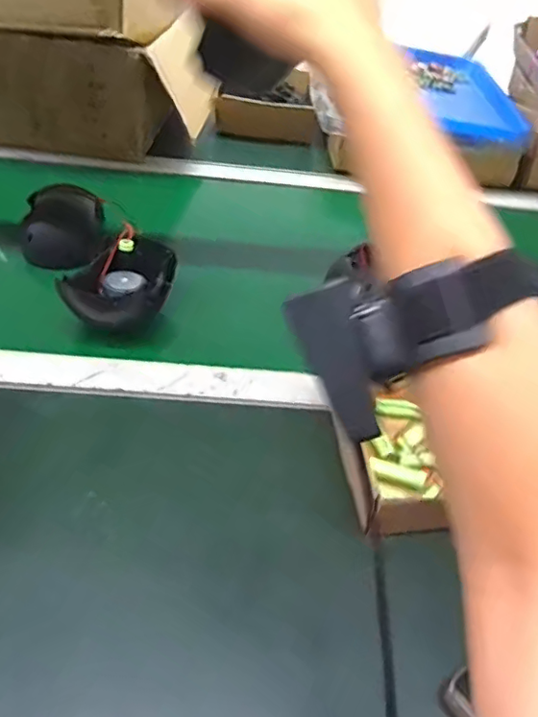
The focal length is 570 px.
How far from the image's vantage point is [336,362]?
25.3 centimetres

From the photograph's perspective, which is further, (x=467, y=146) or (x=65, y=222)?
(x=467, y=146)

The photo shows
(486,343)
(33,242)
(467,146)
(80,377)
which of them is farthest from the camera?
(467,146)

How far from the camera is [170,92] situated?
780 millimetres

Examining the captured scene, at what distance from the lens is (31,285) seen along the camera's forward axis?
67.5cm

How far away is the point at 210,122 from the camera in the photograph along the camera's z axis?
0.970 m

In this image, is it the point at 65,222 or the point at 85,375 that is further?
the point at 65,222

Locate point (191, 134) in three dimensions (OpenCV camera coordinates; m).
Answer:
(-0.121, -0.348, 0.846)

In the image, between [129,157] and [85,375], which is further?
[129,157]

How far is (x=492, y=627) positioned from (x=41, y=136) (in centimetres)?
87.9

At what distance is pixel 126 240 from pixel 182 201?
0.318 m

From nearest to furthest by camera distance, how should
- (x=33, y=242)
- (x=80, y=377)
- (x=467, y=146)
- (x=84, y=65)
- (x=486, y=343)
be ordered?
(x=486, y=343), (x=80, y=377), (x=33, y=242), (x=84, y=65), (x=467, y=146)

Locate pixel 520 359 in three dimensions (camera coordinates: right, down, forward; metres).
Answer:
(0.091, 0.000, 0.207)

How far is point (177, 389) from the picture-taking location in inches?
21.69

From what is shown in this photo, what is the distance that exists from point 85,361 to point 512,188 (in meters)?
0.754

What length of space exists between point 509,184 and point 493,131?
10.6cm

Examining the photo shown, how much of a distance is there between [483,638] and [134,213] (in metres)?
0.826

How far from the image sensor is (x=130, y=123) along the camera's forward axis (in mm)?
825

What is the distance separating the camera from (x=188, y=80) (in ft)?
2.660

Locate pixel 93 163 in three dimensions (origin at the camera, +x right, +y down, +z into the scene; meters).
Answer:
(-0.280, -0.313, 0.878)

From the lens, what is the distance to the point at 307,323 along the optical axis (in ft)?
0.831

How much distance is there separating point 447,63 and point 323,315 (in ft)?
3.337

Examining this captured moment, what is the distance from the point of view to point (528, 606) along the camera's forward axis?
19.2cm
